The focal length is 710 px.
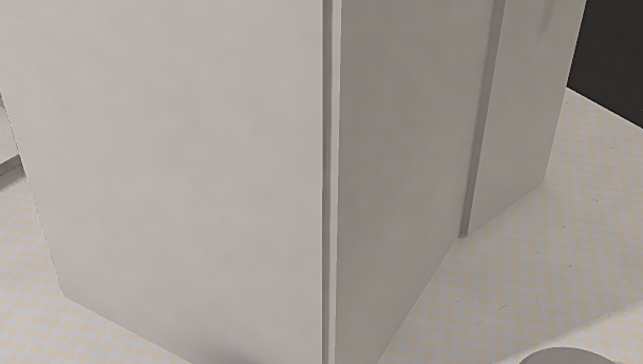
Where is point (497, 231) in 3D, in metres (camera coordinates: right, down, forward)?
(0.147, 0.041, 0.597)

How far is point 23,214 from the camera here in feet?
2.013

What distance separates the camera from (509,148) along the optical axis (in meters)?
0.566

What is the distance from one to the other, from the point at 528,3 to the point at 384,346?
0.255m

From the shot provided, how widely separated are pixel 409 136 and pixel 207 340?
188mm

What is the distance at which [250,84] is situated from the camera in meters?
0.319

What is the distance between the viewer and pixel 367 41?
308 millimetres

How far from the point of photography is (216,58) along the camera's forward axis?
321 mm

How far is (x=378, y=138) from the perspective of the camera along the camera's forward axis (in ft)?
1.171

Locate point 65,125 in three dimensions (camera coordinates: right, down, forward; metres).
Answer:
(-0.148, -0.033, 0.413)

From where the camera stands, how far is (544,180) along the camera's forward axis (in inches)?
25.64

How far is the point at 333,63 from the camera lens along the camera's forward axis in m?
0.293

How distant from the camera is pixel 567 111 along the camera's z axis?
2.444ft

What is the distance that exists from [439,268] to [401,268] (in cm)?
10.1

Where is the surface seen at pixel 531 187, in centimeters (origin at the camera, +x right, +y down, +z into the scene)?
(18.7, 0.5, 63.4)
